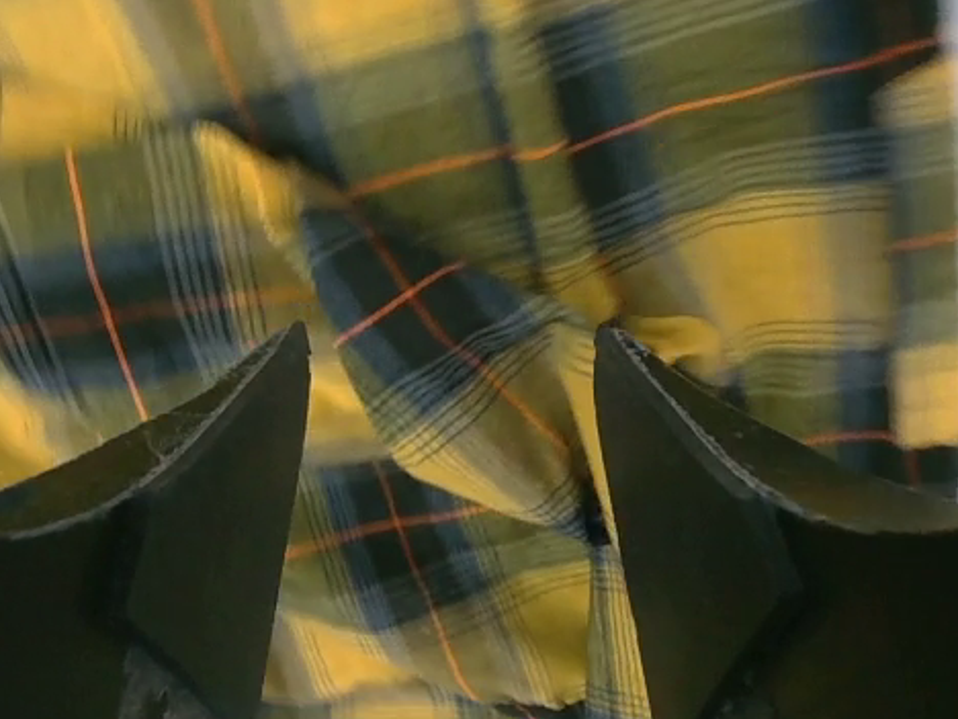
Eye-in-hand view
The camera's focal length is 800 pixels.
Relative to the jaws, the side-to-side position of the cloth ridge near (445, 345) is 2mm to the left.
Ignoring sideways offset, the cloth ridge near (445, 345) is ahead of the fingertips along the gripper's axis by 53mm.
